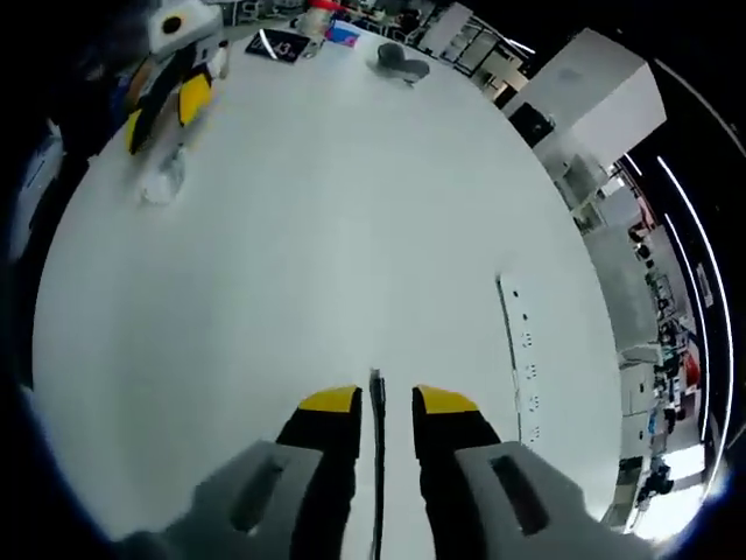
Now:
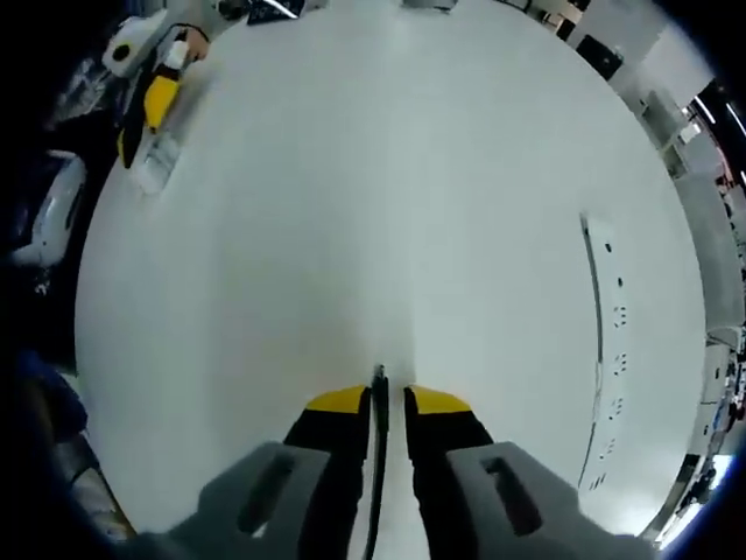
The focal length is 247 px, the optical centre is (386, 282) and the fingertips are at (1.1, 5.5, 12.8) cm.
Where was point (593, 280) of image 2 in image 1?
[504, 314]
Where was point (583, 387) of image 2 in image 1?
[503, 387]
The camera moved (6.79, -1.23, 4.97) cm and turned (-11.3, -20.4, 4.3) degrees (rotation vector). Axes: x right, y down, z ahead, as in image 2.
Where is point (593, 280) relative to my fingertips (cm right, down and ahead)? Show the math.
In image 1: (504, 314)
Lens distortion: too large to triangulate
Depth ≈ 15.4 cm
Right of the camera ≈ 17.5 cm
Down from the camera ≈ -0.2 cm
Offset = (right, down, depth) − fingertips = (17.5, -0.2, 15.4) − (1.1, 5.5, 12.8) = (16.4, -5.7, 2.6) cm
If I closed now, would that point be between the fingertips? no
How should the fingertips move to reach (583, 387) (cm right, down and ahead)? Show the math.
In image 1: (503, 387)
Lens distortion: too large to triangulate
Depth ≈ 13.3 cm
Right of the camera ≈ 15.3 cm
Down from the camera ≈ 8.2 cm
Offset = (right, down, depth) − fingertips = (15.3, 8.2, 13.3) − (1.1, 5.5, 12.8) = (14.2, 2.7, 0.5) cm
If I closed now, would that point be between the fingertips? no
